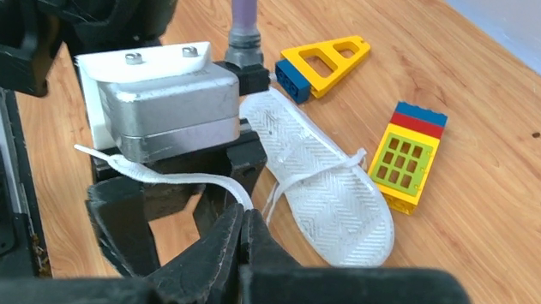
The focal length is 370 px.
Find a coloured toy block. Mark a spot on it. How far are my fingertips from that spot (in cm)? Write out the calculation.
Where the fingertips would meet: pixel (243, 213), depth ~ 14.9 cm
Coloured toy block: pixel (399, 167), depth ~ 43.9 cm
Forward = object depth - fingertip depth = 43.9 - 14.9 = 29.0 cm
Right of the fingertips ~ 17.5 cm
Down from the fingertips ~ -2.0 cm
Distance = sqrt(forward**2 + right**2 + down**2) = sqrt(29.0**2 + 17.5**2 + (-2.0)**2) = 33.9 cm
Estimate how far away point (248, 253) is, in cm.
9.5
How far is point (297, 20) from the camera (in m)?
0.626
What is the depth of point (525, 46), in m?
0.527
